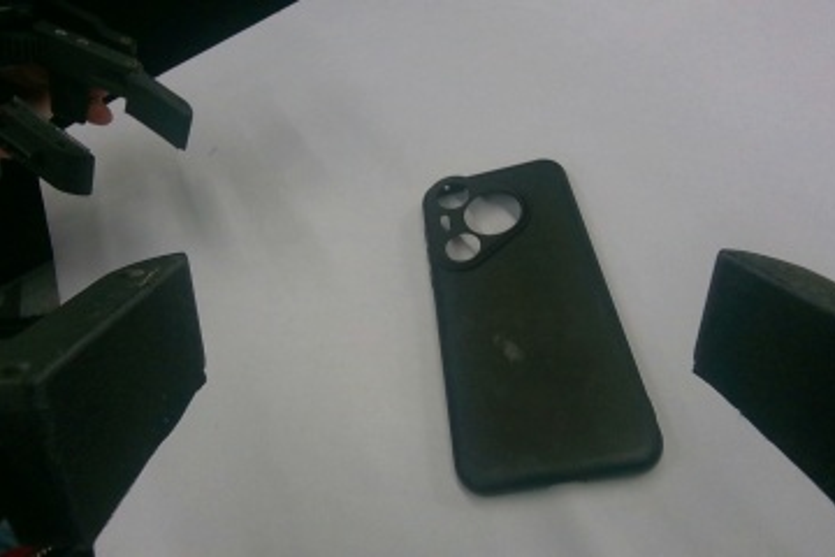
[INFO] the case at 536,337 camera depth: 21.4 centimeters.
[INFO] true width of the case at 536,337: 7.6 centimeters.
